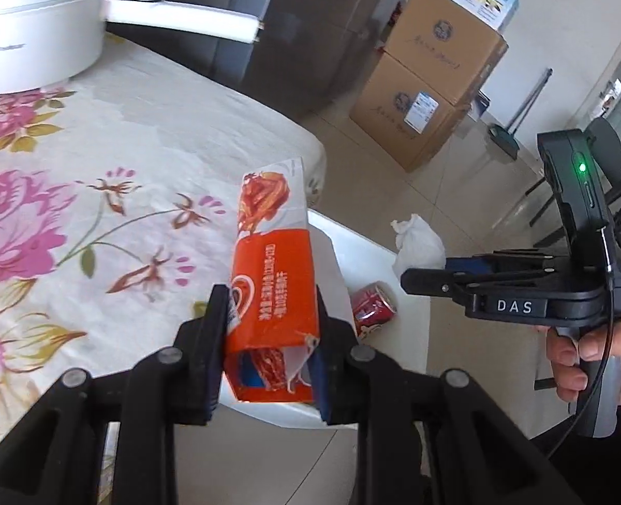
Input: What is the depth value of the spot at (53, 72) in metres? Tell me briefly.
Output: Depth: 0.225 m.
Input: depth of the spot at (19, 104) relative to the spot at (59, 282), how much more
I need it in metres. Answer in a sentence.
Output: My estimate is 0.047 m.
Input: camera to the spot at (537, 197) longer than camera to the spot at (140, 286)? Answer yes or no.
Output: Yes.
Input: depth from camera for the spot at (59, 87)
I need it in metres. Tell me briefly.
Output: 0.251 m, roughly.
Input: camera to the spot at (30, 117) distance pls
I need it in metres. Answer in a sentence.
Output: The spot at (30, 117) sits about 0.213 m away.
Input: The spot at (30, 117) and the spot at (19, 104): distance in metres? Tell me briefly.
Output: Looks like 0.038 m.
Input: How far from the spot at (537, 197) is the spot at (59, 87) in metres? Tell me briefly.
Output: Around 2.392 m.
